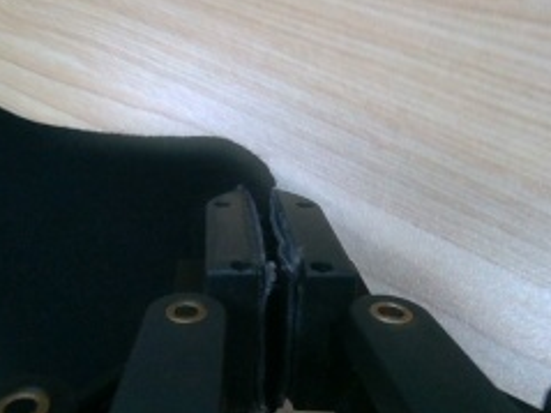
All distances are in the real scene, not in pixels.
[INFO] pixel x=466, y=211–pixel x=77, y=215 distance: 11.2cm.
[INFO] pixel x=77, y=100/pixel x=14, y=287 closer to camera: Pixel x=14, y=287.
[INFO] farther from viewpoint pixel x=77, y=215 vs pixel x=132, y=31: Pixel x=132, y=31.
[INFO] depth reading for pixel x=466, y=211: 14.8cm.
[INFO] distance from pixel x=77, y=100 to pixel x=51, y=40: 3.3cm.
[INFO] pixel x=134, y=130 depth from viewpoint: 16.5cm.
